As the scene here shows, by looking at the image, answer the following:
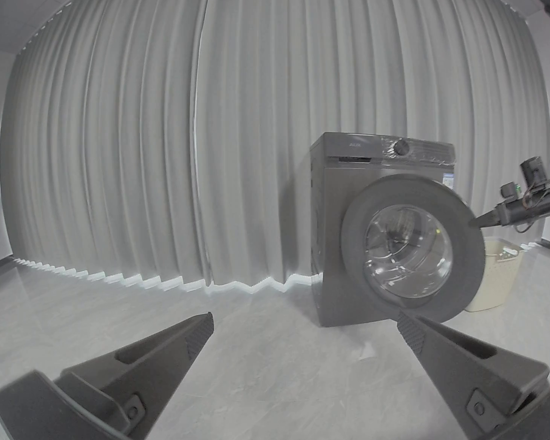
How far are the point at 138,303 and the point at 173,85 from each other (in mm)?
1324

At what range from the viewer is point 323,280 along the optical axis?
75.9 cm

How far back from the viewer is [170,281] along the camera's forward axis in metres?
1.284

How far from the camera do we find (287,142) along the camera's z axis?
1079 mm

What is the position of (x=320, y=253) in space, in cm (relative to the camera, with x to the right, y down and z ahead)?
(18.6, 14.2, 79.0)

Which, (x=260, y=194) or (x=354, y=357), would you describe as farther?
(x=260, y=194)

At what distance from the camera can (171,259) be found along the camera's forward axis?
124.6 centimetres

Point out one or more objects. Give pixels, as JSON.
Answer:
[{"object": "machine", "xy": [377, 230]}]

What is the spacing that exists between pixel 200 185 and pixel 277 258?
24.26 inches

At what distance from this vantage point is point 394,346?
2.127ft

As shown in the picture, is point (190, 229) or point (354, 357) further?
point (190, 229)

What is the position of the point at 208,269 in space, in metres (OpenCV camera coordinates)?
(-0.424, 0.310, 1.212)

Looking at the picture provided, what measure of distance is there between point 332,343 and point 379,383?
0.259 m

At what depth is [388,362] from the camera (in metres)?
0.581

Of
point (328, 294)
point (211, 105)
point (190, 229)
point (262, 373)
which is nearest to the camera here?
point (262, 373)

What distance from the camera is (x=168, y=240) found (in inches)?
47.88

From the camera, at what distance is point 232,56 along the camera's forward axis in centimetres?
89.1

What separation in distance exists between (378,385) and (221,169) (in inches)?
48.82
